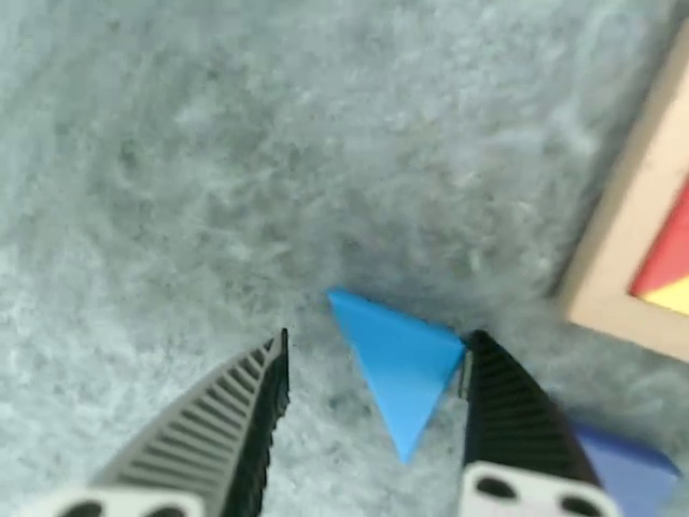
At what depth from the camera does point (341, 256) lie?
4.25 inches

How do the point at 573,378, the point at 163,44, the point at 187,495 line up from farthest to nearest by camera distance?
the point at 573,378 → the point at 163,44 → the point at 187,495

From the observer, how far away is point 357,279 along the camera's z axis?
11.0cm

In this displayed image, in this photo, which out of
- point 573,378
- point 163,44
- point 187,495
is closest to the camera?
point 187,495

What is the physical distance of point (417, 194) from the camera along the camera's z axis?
10.2cm

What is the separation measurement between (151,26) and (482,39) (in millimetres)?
63

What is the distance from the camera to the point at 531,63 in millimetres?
92

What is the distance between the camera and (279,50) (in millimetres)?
93

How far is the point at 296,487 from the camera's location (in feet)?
0.436

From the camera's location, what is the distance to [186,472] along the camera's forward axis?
0.255ft

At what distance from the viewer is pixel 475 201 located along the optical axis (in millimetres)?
102

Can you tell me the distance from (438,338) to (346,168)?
4.4 cm

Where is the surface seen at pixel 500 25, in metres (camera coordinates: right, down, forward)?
(0.029, -0.043, 0.090)

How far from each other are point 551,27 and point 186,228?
83mm

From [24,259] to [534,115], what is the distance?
117mm

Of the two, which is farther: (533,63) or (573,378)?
(573,378)

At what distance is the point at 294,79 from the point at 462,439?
0.310ft

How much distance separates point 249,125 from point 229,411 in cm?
5.6

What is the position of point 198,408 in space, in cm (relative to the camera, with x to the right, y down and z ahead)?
(-2.7, 2.8, 9.2)

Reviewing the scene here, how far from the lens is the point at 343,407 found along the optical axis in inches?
4.83

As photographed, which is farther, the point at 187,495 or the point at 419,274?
the point at 419,274

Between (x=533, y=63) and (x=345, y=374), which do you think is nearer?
(x=533, y=63)

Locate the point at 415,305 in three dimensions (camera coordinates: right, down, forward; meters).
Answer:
(0.017, 0.010, 0.111)
